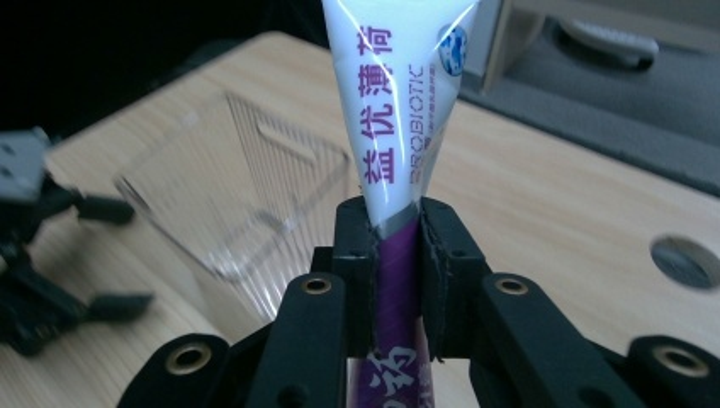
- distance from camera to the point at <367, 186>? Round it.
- 9 centimetres
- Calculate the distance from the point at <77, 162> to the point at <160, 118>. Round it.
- 9 centimetres
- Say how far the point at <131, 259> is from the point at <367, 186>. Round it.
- 30 centimetres
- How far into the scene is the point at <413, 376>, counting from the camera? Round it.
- 9 centimetres
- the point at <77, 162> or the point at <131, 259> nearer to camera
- The point at <131, 259>
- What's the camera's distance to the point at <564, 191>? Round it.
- 33 centimetres
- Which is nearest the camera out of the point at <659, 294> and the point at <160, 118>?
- The point at <659, 294>
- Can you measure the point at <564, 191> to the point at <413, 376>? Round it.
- 30 centimetres
